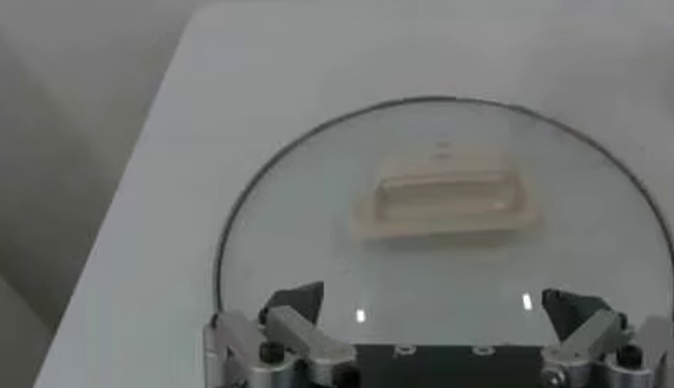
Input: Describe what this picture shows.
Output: A robot gripper with two open fingers is above a clear glass lid with a beige handle, which lies on a white table.
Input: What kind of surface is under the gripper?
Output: A plain white tabletop.
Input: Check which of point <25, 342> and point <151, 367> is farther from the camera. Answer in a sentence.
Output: Point <25, 342>, it's more distant.
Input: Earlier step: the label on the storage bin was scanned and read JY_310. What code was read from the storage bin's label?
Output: The storage bin's label read JY_310.
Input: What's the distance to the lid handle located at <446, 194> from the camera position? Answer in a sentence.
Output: The camera is 309 millimetres from the lid handle located at <446, 194>.
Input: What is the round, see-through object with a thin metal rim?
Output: It is a glass lid, like one for a pot or pan.
